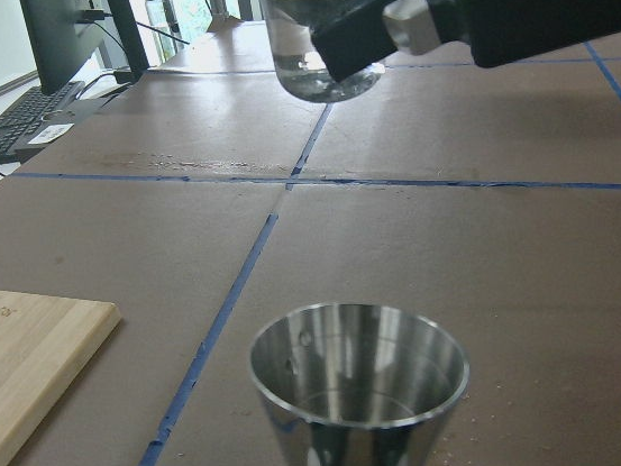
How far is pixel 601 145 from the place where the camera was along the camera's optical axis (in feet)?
1.950

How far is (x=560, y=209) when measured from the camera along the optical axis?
0.500 m

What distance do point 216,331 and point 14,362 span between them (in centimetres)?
14.9

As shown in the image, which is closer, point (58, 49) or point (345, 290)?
point (345, 290)

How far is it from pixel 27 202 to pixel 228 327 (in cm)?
37.2

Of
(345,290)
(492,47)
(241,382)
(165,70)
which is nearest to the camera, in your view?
(492,47)

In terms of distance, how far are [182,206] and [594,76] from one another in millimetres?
620

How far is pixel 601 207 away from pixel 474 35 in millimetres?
413

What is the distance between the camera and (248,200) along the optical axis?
22.85 inches

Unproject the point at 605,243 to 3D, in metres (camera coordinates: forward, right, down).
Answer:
(0.451, 0.255, 0.009)

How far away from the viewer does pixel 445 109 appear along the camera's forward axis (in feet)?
2.395

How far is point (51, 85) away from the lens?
870 mm

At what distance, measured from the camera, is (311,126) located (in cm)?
73.3

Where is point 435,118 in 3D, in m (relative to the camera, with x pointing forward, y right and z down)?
(0.709, 0.168, -0.154)

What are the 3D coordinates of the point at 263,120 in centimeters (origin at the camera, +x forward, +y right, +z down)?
(76.9, -6.9, -16.4)

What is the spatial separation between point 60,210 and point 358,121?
39.8 centimetres

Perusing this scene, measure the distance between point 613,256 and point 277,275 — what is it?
0.285 metres

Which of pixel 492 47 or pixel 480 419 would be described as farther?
pixel 480 419

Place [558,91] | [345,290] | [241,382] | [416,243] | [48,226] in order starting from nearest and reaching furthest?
[241,382]
[345,290]
[416,243]
[48,226]
[558,91]

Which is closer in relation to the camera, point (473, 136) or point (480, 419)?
point (480, 419)

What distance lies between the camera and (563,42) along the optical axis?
0.479 feet

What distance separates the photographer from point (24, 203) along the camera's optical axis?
633 millimetres

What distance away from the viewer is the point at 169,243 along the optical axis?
52.7 cm
